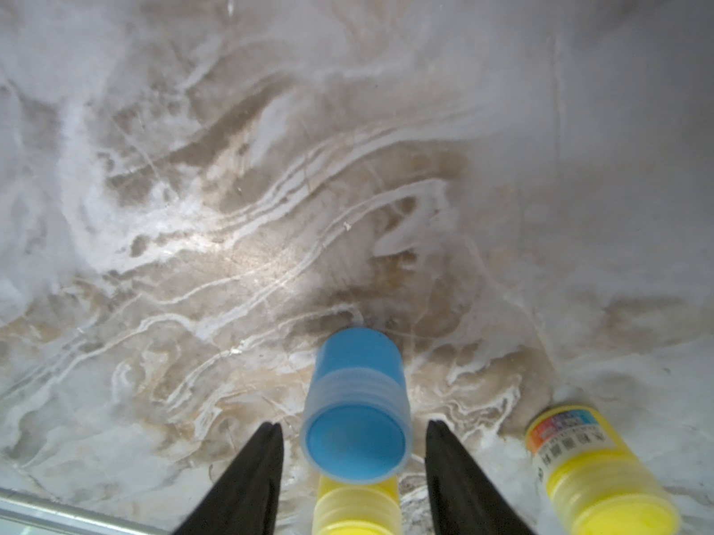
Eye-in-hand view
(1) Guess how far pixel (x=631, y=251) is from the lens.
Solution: It's roughly 9.8 centimeters from the lens.
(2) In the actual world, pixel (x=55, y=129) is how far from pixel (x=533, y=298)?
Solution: Just about 16.2 centimeters.
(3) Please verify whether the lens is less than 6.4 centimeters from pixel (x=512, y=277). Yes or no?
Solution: no
